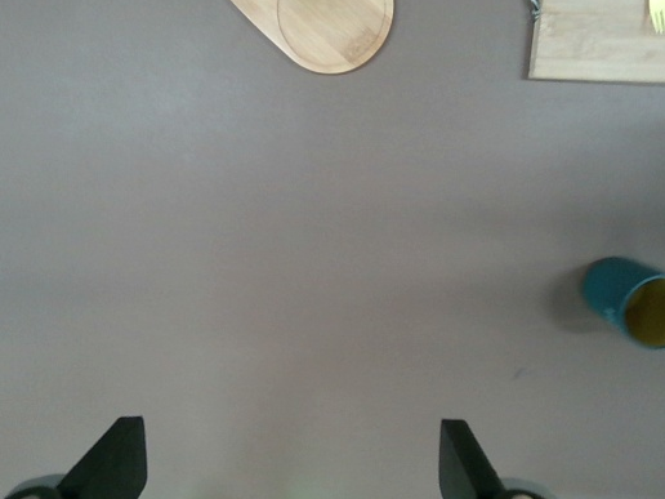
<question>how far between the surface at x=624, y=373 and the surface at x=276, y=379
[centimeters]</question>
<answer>roughly 45.0 centimeters</answer>
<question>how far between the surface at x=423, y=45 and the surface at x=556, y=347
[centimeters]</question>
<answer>roughly 40.4 centimeters</answer>
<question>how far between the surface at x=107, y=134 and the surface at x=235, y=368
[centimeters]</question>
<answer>roughly 33.6 centimeters</answer>
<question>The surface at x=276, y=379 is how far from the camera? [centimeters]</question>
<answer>Somewhere near 66.1 centimeters.</answer>
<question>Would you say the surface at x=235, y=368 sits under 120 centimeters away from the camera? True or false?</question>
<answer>true</answer>
